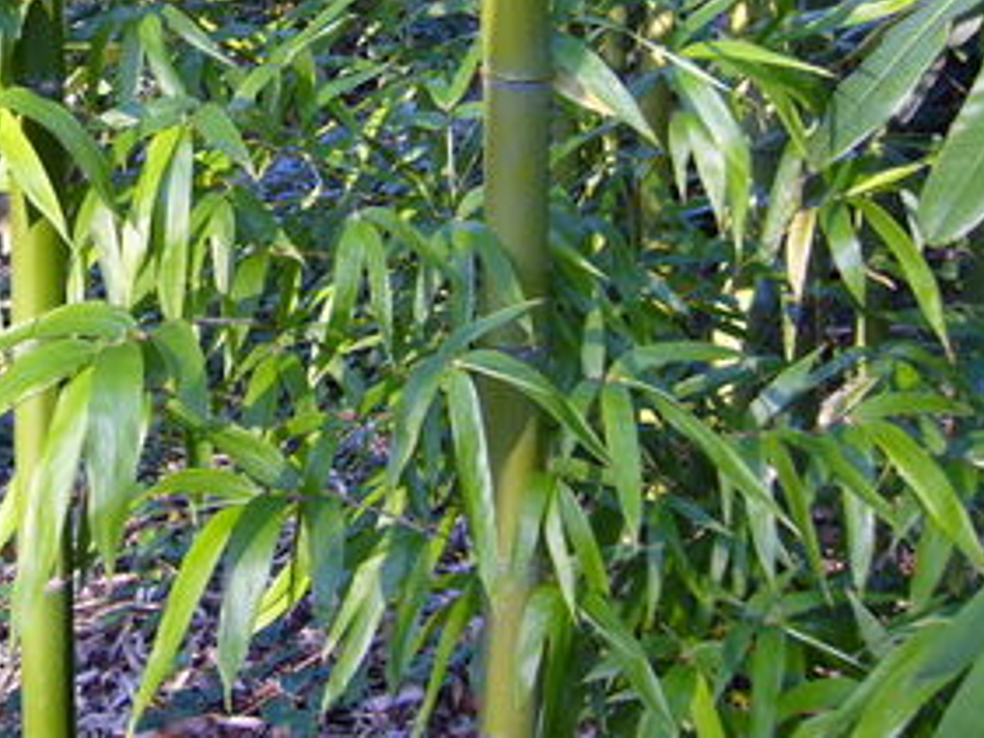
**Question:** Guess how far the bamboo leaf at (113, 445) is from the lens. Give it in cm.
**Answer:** Around 155.2 centimetres.

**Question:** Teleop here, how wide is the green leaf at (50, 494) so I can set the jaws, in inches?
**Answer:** The green leaf at (50, 494): about 1.3 inches.

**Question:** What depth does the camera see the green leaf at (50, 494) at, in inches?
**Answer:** It's 62.8 inches away.

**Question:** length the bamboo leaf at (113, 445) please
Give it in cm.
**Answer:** Around 13.9 centimetres long.

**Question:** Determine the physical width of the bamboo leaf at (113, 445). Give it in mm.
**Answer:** I'd say 36 millimetres.

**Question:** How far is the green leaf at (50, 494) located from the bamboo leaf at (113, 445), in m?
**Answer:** It's about 0.072 metres.

